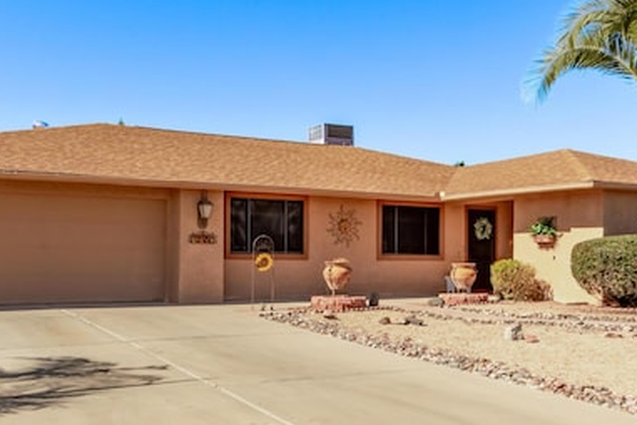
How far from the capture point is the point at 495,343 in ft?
33.5

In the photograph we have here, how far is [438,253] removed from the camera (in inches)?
751

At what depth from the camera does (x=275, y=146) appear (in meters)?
19.5

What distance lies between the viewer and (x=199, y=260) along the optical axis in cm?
1516

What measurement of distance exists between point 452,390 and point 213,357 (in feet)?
10.3

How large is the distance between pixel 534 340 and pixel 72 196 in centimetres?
984

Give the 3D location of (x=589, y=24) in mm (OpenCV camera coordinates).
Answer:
(4401, -3065, 10852)

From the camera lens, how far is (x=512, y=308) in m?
15.4

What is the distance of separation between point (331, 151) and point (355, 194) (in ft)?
12.7

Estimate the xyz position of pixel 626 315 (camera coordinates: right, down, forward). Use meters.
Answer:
(6.40, 2.13, 14.20)

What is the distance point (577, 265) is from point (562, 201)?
1.85m

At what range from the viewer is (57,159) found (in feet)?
46.7

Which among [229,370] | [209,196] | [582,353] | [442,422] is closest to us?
[442,422]

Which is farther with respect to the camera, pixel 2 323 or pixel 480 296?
pixel 480 296

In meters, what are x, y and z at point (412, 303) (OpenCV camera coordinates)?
(2.27, 2.21, 16.41)

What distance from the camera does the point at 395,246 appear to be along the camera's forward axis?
18.3 metres

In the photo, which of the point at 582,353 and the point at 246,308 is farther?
the point at 246,308

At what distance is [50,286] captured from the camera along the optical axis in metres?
14.3

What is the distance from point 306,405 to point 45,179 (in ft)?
31.0

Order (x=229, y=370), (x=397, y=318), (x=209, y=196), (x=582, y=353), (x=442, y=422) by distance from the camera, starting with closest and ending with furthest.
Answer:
1. (x=442, y=422)
2. (x=229, y=370)
3. (x=582, y=353)
4. (x=397, y=318)
5. (x=209, y=196)

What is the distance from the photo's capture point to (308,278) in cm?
1684

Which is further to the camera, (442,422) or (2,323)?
(2,323)

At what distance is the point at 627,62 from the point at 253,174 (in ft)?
28.4
